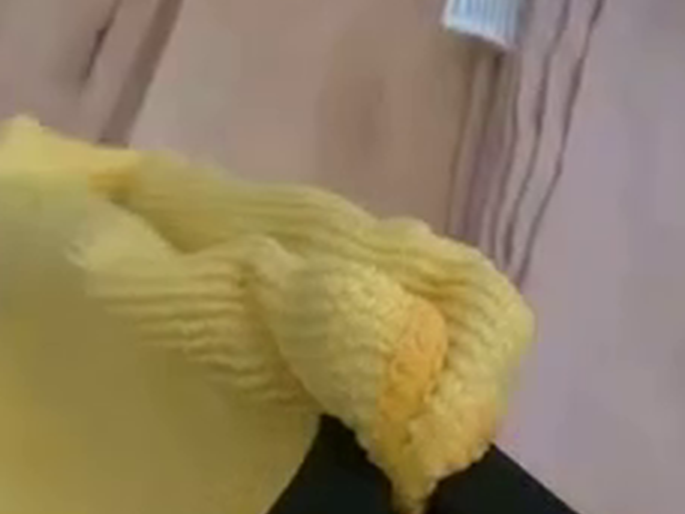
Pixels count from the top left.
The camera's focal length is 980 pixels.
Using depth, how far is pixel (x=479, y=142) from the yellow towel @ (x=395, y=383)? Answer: ~234 mm
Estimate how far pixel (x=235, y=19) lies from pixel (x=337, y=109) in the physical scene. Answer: ~46 mm
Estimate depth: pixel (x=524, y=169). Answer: ~310 mm
